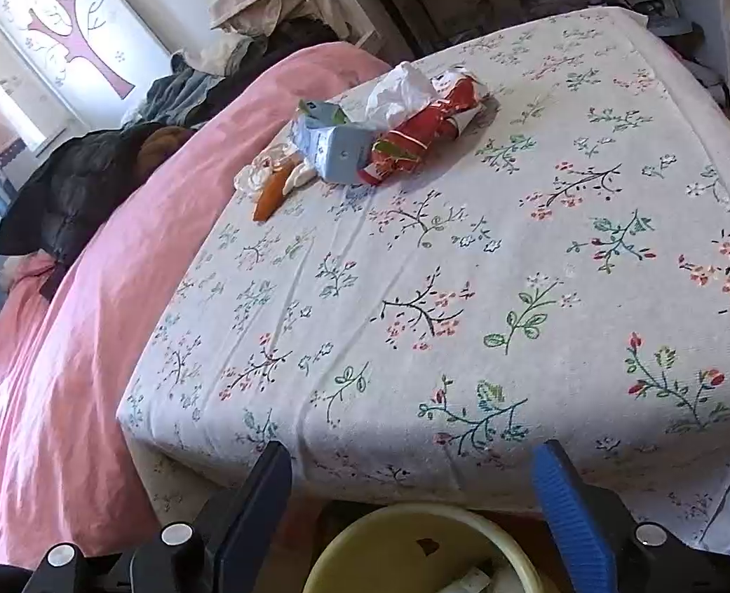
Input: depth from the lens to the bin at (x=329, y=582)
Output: 332 mm
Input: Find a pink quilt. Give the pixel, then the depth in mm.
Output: (x=84, y=317), 457 mm
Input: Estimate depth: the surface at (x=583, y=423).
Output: 138 mm
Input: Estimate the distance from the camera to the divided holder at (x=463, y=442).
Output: divided holder not visible
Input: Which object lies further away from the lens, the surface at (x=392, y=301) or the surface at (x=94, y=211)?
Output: the surface at (x=94, y=211)
